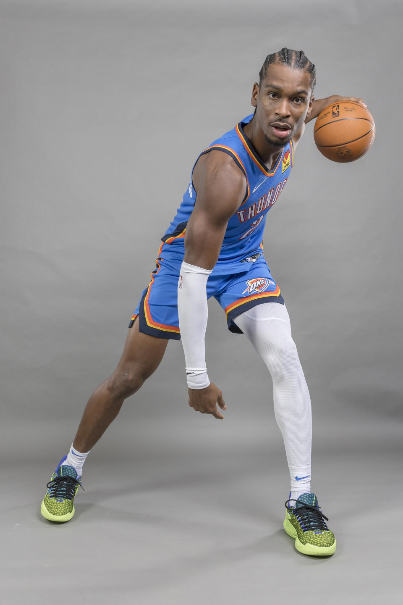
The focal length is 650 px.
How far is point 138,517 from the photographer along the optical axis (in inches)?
139

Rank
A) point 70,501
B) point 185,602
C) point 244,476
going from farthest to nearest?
point 244,476, point 70,501, point 185,602

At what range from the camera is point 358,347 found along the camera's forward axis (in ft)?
16.0

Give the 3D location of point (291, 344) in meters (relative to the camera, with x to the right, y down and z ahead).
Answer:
(0.44, 0.20, 3.18)

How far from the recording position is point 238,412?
4809 millimetres

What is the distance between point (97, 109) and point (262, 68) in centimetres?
212

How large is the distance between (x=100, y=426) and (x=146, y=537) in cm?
68

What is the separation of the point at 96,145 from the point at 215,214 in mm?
2344

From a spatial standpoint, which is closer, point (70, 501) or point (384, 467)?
point (70, 501)

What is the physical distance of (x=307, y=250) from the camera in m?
4.84

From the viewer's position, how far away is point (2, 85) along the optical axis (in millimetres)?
4816

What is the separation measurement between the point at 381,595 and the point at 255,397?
2274 mm

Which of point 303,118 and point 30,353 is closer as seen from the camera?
point 303,118

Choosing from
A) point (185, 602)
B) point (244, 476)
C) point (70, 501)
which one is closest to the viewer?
point (185, 602)

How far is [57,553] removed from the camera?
307 cm

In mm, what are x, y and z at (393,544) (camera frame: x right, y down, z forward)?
(914, 1150, 3117)

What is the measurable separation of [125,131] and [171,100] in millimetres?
410

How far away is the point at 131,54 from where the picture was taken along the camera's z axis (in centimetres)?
489

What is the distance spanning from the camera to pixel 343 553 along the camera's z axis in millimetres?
3033

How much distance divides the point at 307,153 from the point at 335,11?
106 centimetres

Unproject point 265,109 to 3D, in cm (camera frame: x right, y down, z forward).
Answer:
(29, -88, 297)

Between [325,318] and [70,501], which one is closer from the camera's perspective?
[70,501]

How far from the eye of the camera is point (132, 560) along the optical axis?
9.82ft
